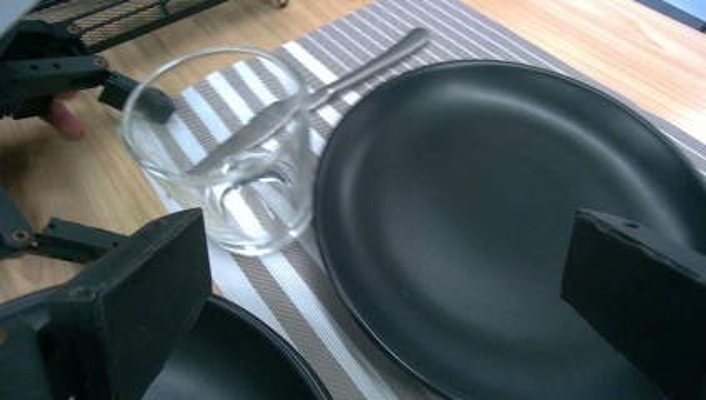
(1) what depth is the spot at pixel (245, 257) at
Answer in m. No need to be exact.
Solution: Around 0.20 metres
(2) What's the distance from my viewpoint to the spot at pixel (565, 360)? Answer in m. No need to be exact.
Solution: Around 0.16 metres
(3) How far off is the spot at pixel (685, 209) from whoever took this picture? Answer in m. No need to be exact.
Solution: Around 0.19 metres
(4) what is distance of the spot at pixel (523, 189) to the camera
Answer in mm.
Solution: Around 214 millimetres
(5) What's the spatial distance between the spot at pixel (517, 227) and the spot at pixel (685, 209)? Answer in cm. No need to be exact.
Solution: Around 9 centimetres
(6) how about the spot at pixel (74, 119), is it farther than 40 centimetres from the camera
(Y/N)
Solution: N
